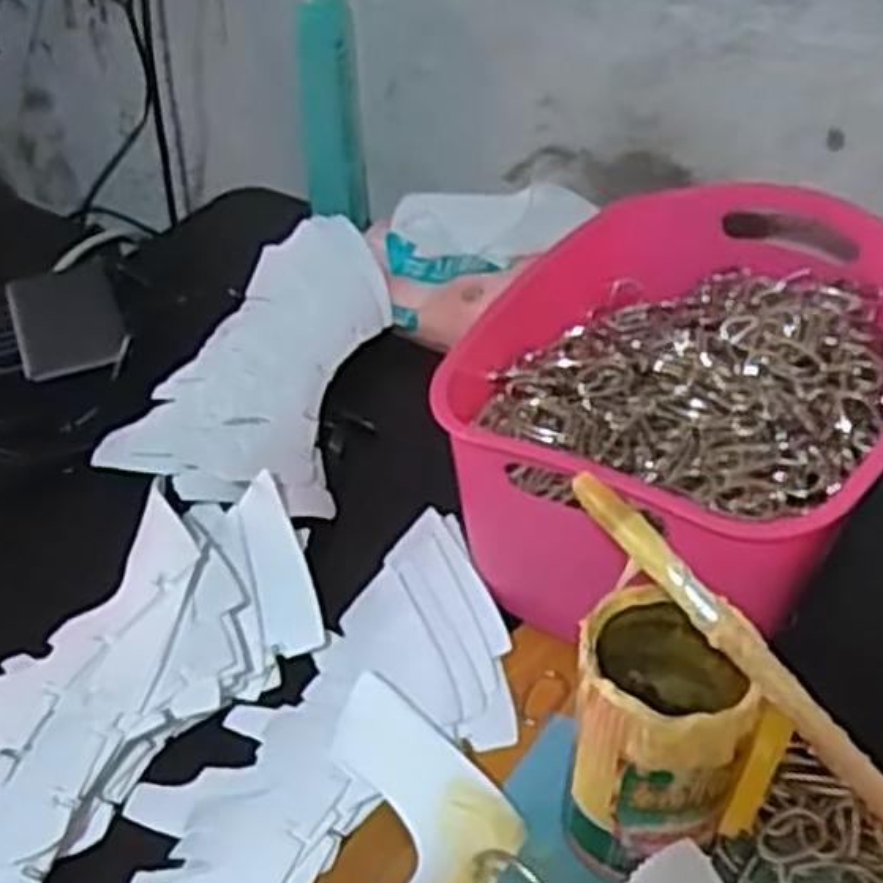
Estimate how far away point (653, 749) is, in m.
0.412
